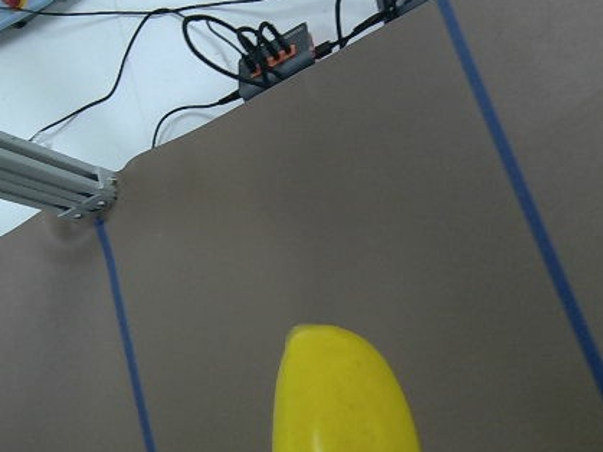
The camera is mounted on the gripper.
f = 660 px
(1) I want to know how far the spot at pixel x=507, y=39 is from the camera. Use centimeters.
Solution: Approx. 54.1 centimeters.
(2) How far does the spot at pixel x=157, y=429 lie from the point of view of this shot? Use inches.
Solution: Approx. 25.1 inches.
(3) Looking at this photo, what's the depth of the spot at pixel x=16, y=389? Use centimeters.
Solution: Approx. 73.7 centimeters.
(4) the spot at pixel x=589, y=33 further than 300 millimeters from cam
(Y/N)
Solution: Y.
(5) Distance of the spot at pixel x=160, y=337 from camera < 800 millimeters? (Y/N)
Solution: Y.
